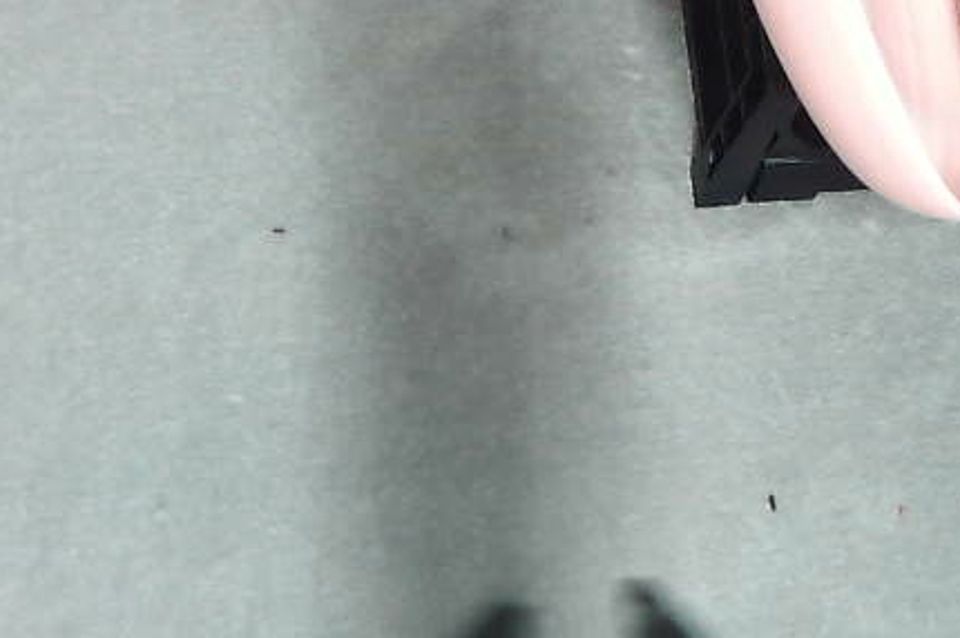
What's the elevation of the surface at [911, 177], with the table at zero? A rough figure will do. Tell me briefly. It's 4 inches up.
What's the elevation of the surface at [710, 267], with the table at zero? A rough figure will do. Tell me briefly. Its height is 0 inches.
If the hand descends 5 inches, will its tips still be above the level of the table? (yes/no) yes
